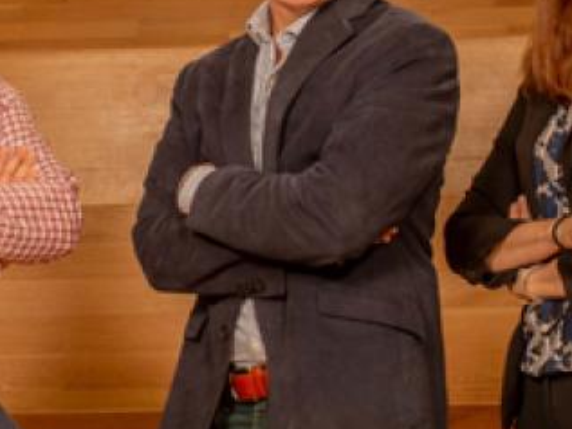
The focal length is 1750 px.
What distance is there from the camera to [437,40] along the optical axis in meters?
1.86

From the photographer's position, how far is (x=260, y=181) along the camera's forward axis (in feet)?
5.91

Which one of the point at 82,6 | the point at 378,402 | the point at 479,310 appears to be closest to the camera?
the point at 378,402

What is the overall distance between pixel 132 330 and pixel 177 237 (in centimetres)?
141

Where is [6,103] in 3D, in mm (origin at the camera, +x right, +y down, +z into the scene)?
(-330, -131, 2068)

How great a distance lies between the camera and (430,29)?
186cm

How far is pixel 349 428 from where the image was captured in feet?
5.72

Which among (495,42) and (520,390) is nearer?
(520,390)

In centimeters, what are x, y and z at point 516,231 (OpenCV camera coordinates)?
(27, 2, 203)

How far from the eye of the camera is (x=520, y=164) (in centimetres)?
210

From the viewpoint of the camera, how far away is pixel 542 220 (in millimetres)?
2016

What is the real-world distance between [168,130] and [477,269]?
41 cm

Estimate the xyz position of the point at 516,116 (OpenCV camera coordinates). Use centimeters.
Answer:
(28, -12, 213)

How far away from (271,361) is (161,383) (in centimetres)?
148

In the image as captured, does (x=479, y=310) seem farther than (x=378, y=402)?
Yes

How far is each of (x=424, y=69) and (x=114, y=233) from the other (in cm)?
159

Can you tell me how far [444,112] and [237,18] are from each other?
383cm

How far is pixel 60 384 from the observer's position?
3242mm

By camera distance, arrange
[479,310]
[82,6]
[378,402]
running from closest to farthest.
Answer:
[378,402] → [479,310] → [82,6]

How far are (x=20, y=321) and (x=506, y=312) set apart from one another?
2.95 ft

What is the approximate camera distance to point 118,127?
3634mm

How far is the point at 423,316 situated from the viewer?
1.83 m

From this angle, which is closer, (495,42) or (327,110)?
(327,110)
